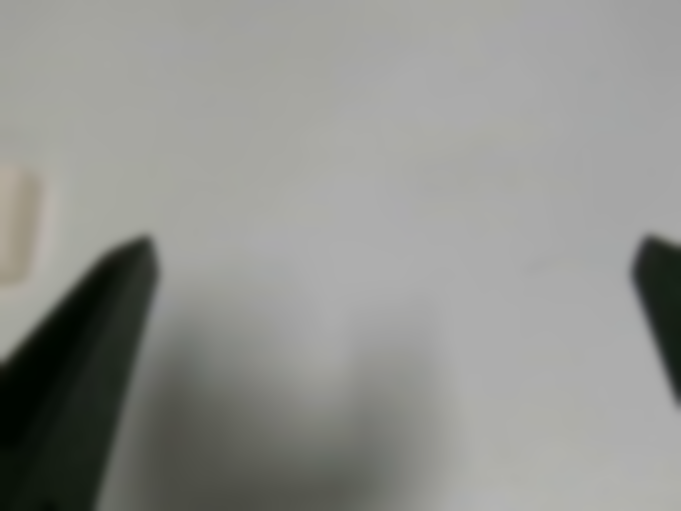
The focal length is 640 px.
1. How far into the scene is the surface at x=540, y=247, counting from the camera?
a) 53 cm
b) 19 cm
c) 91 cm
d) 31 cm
d
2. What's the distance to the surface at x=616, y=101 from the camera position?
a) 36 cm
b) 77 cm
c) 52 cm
a
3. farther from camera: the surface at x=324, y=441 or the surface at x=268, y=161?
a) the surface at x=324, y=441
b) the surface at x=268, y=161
b
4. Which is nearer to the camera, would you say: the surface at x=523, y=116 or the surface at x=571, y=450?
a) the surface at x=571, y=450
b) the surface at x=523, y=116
a
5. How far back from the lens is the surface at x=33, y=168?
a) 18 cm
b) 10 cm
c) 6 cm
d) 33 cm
d
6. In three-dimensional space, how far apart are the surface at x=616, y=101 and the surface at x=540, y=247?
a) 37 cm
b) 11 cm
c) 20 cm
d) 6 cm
b
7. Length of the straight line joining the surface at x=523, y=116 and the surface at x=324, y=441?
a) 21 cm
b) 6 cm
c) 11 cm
a
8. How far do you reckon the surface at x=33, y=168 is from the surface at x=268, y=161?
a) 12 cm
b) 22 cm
a
